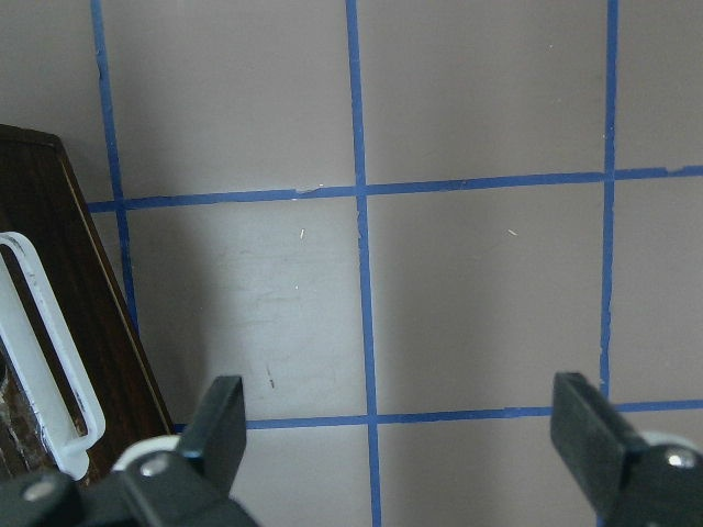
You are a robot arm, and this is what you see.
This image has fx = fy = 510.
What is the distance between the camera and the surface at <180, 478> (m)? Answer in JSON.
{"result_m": 0.097}
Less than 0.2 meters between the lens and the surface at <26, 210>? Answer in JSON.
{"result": false}
